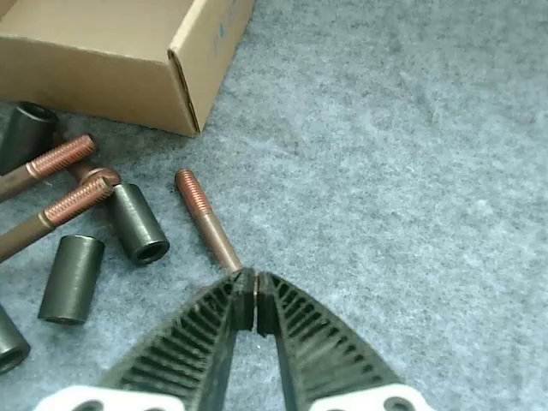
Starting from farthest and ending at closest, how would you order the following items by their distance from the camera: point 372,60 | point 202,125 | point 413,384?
point 372,60 > point 202,125 > point 413,384

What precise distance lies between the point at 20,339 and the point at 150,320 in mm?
48

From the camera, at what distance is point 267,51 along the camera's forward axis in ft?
0.753

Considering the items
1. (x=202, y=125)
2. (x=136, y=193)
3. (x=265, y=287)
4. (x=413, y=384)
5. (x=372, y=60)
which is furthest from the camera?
(x=372, y=60)

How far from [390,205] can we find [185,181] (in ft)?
0.325

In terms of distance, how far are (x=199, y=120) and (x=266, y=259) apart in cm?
7.7

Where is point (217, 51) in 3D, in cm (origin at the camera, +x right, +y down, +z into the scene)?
(-3.3, -7.8, 19.5)

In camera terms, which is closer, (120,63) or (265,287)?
(265,287)

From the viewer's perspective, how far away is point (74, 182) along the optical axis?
19.0 centimetres

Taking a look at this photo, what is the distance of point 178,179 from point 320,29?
0.429ft

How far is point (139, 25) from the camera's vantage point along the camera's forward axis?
235 millimetres

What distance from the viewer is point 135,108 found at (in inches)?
7.39

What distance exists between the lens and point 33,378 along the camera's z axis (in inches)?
6.00

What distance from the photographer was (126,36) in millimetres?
232

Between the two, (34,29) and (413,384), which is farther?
(34,29)

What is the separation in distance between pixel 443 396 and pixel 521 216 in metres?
0.092

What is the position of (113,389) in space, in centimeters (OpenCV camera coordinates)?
(-3.3, 3.6, 7.6)

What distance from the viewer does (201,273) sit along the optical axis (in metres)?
0.171

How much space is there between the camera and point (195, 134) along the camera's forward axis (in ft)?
0.654

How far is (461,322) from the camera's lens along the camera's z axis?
0.162 meters

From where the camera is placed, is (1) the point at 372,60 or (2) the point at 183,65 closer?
(2) the point at 183,65

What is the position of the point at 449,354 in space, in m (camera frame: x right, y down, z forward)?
(0.067, 0.060, 0.157)

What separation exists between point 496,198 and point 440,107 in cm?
5.8
